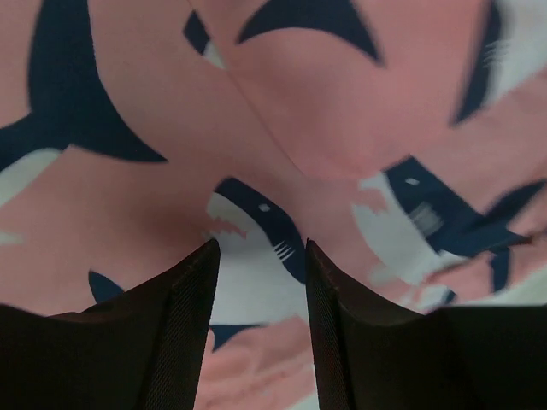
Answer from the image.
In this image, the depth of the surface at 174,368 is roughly 8 cm.
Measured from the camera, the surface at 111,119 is 11 cm away.
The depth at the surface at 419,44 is 13 cm.
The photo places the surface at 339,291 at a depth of 9 cm.
